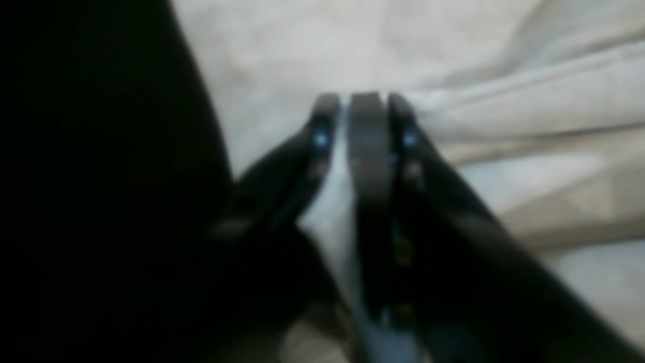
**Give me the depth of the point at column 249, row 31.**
~0.136 m

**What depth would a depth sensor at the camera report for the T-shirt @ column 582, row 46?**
~0.123 m

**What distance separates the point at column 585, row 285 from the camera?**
~0.125 m

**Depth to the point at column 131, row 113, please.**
~0.161 m

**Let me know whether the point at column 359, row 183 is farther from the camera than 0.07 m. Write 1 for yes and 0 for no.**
1

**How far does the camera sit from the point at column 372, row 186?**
~0.097 m

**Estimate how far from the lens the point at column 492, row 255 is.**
~0.069 m

